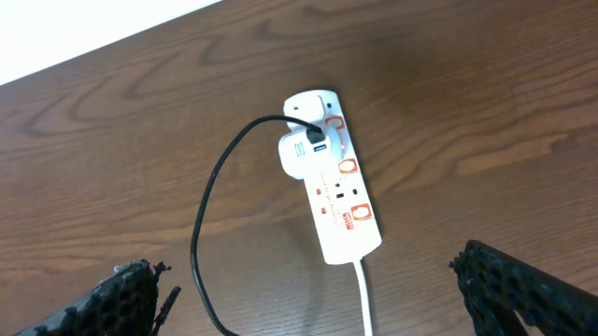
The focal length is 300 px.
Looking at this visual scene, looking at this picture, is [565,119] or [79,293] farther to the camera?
[79,293]

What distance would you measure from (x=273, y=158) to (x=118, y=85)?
0.965 feet

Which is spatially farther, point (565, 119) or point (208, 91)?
point (208, 91)

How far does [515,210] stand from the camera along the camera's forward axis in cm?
32.6

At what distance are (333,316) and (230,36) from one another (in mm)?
409

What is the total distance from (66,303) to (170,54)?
1.282ft

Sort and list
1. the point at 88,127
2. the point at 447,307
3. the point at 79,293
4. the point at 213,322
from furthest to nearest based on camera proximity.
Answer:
1. the point at 88,127
2. the point at 79,293
3. the point at 213,322
4. the point at 447,307

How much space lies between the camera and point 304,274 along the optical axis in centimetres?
35.8

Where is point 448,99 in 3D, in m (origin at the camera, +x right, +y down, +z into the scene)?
(0.186, -0.082, 0.368)

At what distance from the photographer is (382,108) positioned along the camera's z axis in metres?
0.383

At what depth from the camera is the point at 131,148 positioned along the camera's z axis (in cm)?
45.0

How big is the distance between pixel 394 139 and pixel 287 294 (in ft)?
0.744

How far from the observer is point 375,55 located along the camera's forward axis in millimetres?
400

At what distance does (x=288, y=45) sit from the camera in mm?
431

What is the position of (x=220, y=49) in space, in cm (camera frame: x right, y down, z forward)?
(-11.4, -17.7, 45.5)

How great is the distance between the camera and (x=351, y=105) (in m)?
0.391

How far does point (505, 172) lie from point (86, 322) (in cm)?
39.1

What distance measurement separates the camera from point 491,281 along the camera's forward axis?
0.257 feet

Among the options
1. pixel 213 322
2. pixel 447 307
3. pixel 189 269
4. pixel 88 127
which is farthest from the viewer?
pixel 88 127

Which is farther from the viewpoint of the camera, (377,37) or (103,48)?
(103,48)

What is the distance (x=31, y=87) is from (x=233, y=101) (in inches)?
15.22

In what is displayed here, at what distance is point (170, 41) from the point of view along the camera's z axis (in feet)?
1.571

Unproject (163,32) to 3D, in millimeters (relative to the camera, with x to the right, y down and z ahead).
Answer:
(-213, -217, 486)
